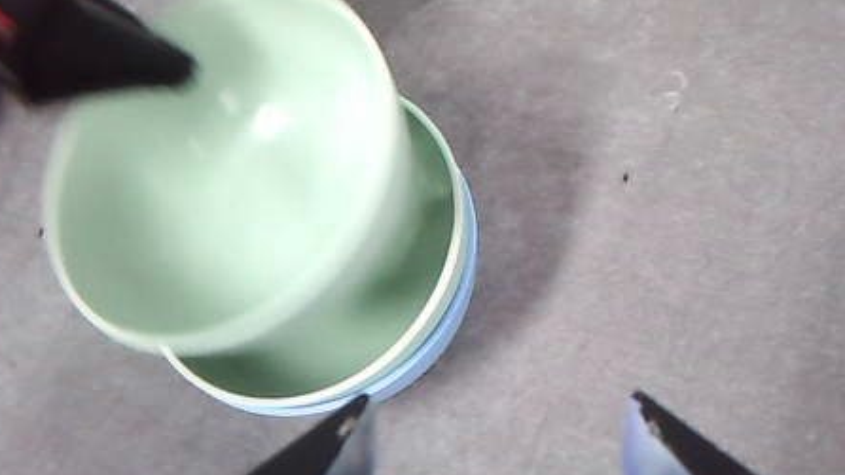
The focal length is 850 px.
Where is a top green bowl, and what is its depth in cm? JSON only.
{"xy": [211, 205], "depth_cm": 34.6}
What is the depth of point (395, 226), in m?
0.32
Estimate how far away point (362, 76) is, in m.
0.32
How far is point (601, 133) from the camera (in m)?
0.40
